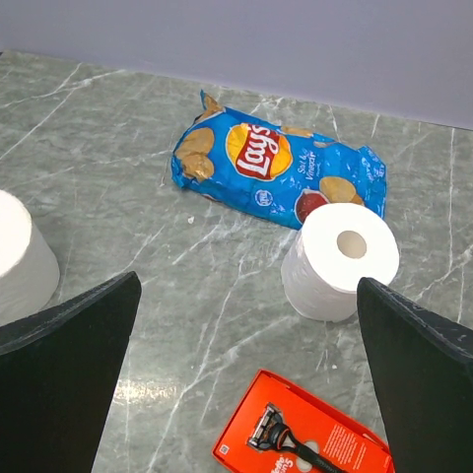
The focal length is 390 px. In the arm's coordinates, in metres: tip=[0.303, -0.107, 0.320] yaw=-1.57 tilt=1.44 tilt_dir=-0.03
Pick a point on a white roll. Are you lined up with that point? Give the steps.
White roll: pixel (345, 245)
Where the gripper would land if lowered straight down: (193, 404)
Offset right in the image ≈ 0.146 m
Offset up in the image ≈ 0.158 m
Image right, in the arm's axes = (cos(yaw), sin(yaw)) = (cos(-1.57), sin(-1.57)) = (0.001, -1.000)
Image up, in the arm's axes = (-sin(yaw), cos(yaw)) = (1.000, 0.001)
Move = offset right * image right + offset up * image up = 0.146 * (0.001, -1.000) + 0.158 * (1.000, 0.001) = (0.158, -0.146) m
Target = tip + move = (0.303, -0.107) + (0.158, -0.146) = (0.461, -0.253) m
Length of the move = sqrt(0.158^2 + (-0.146)^2) = 0.215 m
Lined up (within 0.02 m)? 0.215 >= 0.02, so no
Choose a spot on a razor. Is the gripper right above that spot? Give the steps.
Razor: pixel (273, 436)
Where the gripper would land if lowered straight down: (193, 404)
Offset right in the image ≈ 0.083 m
Offset up in the image ≈ -0.028 m
Image right, in the arm's axes = (cos(yaw), sin(yaw)) = (cos(-1.57), sin(-1.57)) = (0.001, -1.000)
Image up, in the arm's axes = (-sin(yaw), cos(yaw)) = (1.000, 0.001)
Move = offset right * image right + offset up * image up = 0.083 * (0.001, -1.000) + (-0.028) * (1.000, 0.001) = (-0.028, -0.083) m
Target = tip + move = (0.303, -0.107) + (-0.028, -0.083) = (0.275, -0.190) m
Length of the move = sqrt((-0.028)^2 + (-0.083)^2) = 0.088 m
Lined up (within 0.02 m)? 0.088 >= 0.02, so no
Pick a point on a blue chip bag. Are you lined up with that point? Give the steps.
Blue chip bag: pixel (275, 172)
Where the gripper would land if lowered straight down: (193, 404)
Offset right in the image ≈ 0.079 m
Offset up in the image ≈ 0.292 m
Image right, in the arm's axes = (cos(yaw), sin(yaw)) = (cos(-1.57), sin(-1.57)) = (0.001, -1.000)
Image up, in the arm's axes = (-sin(yaw), cos(yaw)) = (1.000, 0.001)
Move = offset right * image right + offset up * image up = 0.079 * (0.001, -1.000) + 0.292 * (1.000, 0.001) = (0.292, -0.079) m
Target = tip + move = (0.303, -0.107) + (0.292, -0.079) = (0.595, -0.186) m
Length of the move = sqrt(0.292^2 + (-0.079)^2) = 0.302 m
Lined up (within 0.02 m)? 0.302 >= 0.02, so no
